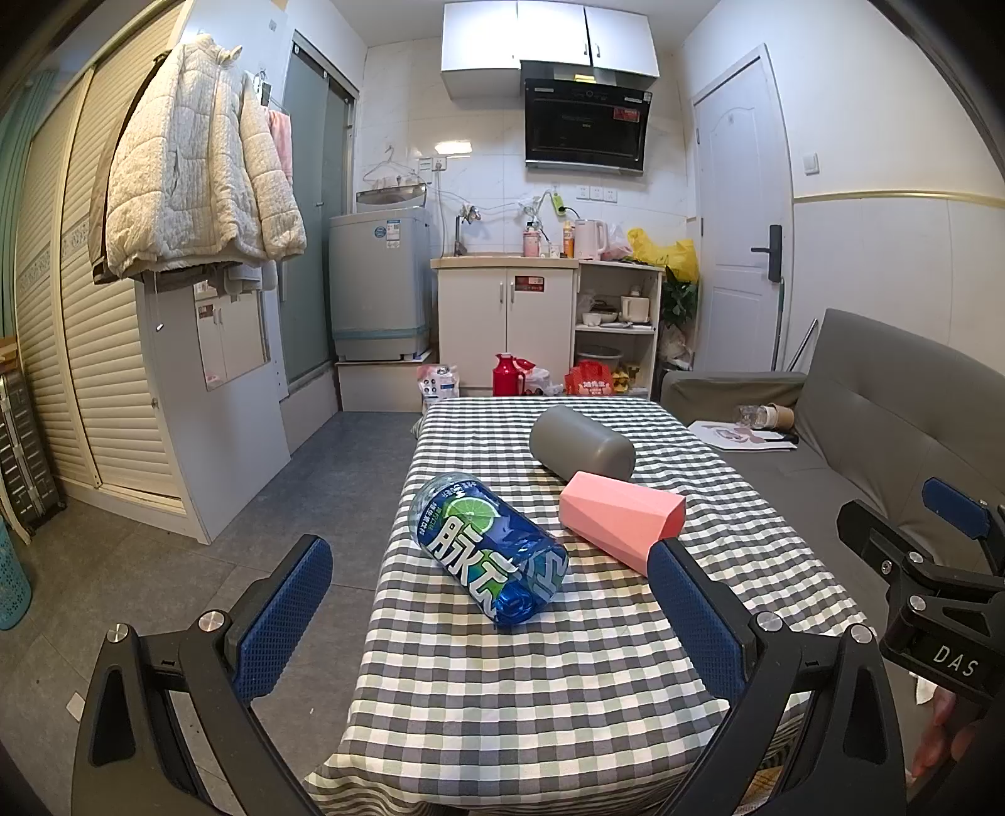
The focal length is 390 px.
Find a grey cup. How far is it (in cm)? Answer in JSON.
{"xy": [581, 443], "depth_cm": 36.6}
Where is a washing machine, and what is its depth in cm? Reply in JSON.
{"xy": [378, 286], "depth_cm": 179.7}
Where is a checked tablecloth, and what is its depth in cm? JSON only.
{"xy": [503, 689], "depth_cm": 18.9}
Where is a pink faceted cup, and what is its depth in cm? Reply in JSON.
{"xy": [619, 521], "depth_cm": 27.2}
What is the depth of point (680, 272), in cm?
185.2
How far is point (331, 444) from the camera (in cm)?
167.2
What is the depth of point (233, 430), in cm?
112.4
